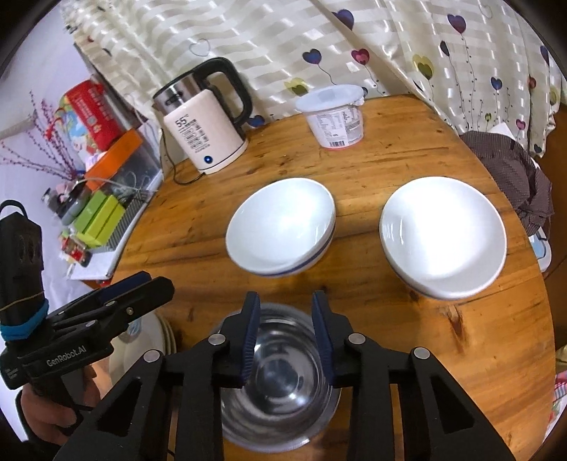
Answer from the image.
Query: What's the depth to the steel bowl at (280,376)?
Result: Approx. 17.4 cm.
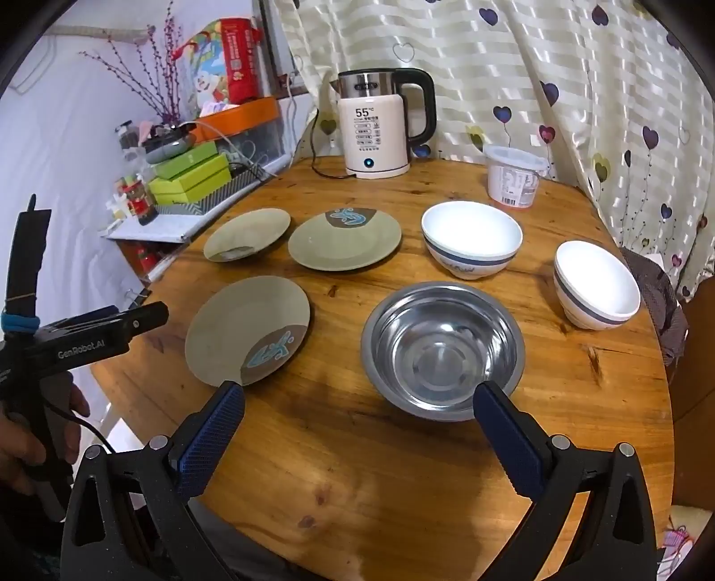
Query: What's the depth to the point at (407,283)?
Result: Approx. 30.5 cm.
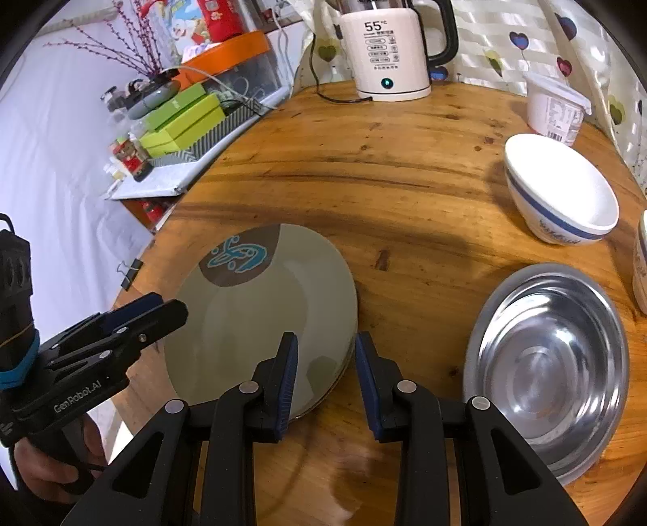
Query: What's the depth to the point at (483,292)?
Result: Approx. 14.8 cm.
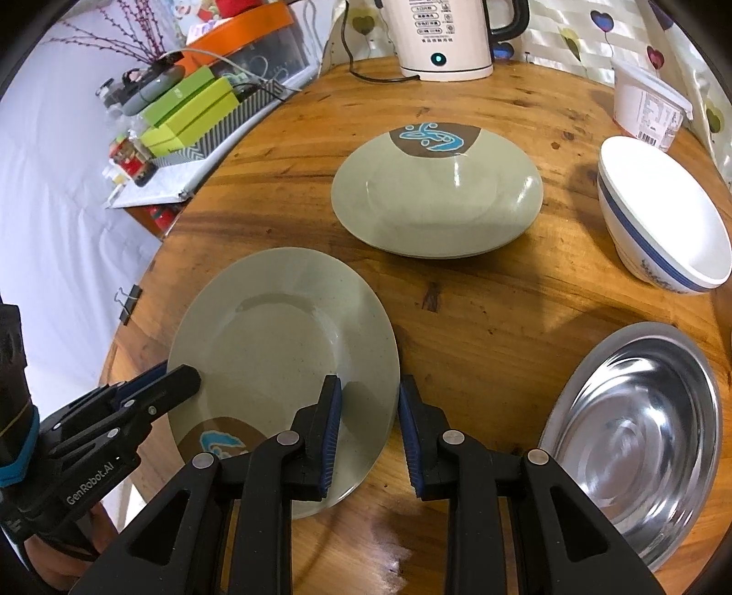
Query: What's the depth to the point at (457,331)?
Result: Approx. 14.5 cm.
